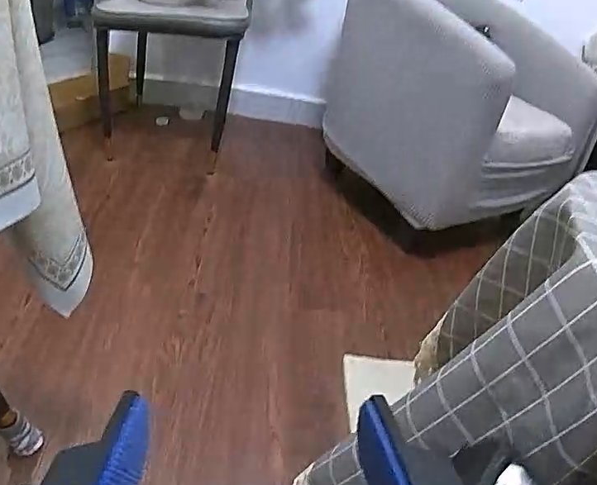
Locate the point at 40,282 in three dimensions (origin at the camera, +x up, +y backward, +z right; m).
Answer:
(-0.038, -0.456, -0.255)

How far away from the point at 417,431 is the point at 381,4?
3.316 feet

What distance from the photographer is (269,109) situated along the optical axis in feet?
5.806

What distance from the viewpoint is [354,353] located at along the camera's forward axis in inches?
36.79

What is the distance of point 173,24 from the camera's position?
1.158 metres

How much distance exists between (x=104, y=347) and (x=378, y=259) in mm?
666

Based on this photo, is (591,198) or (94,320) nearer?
(591,198)

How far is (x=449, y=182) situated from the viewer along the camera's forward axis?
1.084 metres

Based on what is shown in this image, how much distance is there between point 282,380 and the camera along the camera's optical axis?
0.844 meters

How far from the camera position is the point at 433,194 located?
111.6cm

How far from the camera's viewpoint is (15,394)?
0.691 meters

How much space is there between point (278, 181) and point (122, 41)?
0.793 metres

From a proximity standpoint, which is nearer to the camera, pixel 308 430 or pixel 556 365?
pixel 556 365

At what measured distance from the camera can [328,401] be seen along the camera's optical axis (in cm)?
82.5

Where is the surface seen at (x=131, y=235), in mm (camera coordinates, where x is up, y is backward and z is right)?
(17, -1086, -369)

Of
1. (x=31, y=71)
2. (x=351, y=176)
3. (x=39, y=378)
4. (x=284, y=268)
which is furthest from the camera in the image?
(x=351, y=176)

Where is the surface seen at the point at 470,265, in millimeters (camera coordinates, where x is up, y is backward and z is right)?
(-55, -1268, 449)

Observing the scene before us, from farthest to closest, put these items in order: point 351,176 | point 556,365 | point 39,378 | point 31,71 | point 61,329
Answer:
point 351,176
point 61,329
point 39,378
point 31,71
point 556,365

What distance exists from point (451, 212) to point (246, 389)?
62.7cm

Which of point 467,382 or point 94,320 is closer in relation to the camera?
point 467,382

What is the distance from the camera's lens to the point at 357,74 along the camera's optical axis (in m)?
1.240

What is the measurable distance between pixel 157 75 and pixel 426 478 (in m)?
1.798

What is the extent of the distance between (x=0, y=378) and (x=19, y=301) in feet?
0.624
